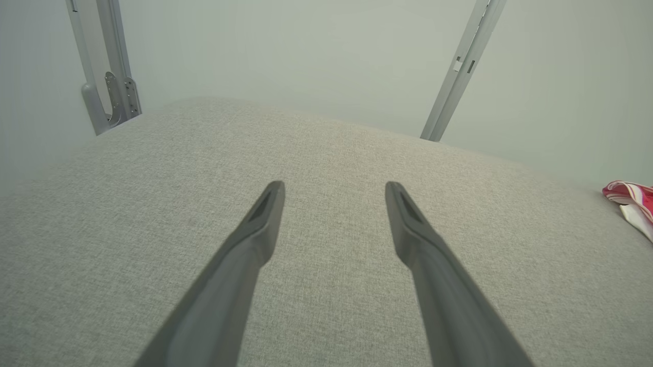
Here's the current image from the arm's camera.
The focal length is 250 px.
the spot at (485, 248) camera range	255 millimeters
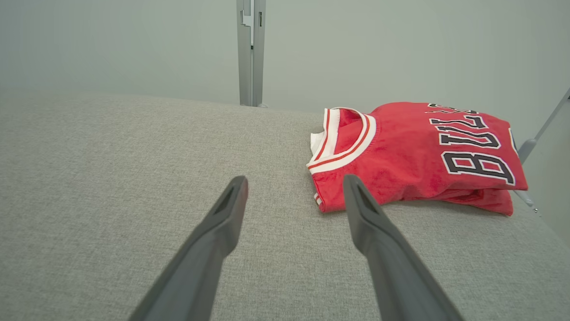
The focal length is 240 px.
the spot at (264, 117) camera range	414 millimeters
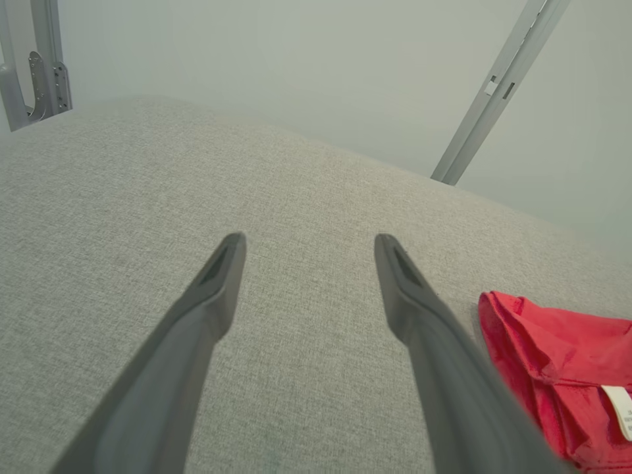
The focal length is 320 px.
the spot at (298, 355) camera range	196 millimeters
